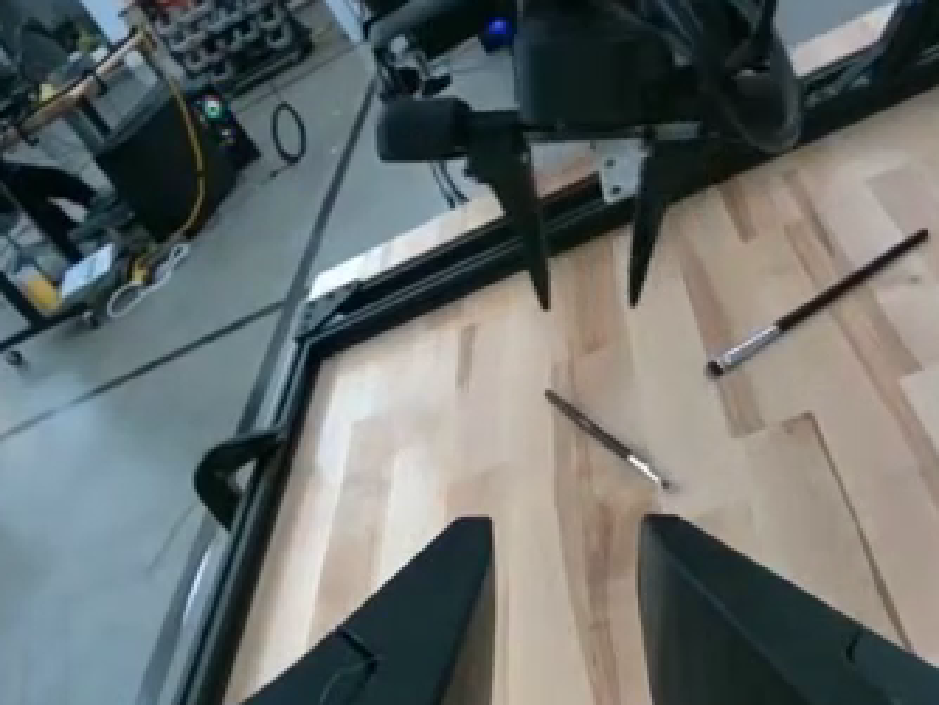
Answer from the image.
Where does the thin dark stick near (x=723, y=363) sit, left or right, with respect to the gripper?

Right

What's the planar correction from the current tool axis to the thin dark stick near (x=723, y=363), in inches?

Right 5.0 inches, down 4.4 inches

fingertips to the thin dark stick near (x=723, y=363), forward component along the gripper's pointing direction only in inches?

16.1 inches

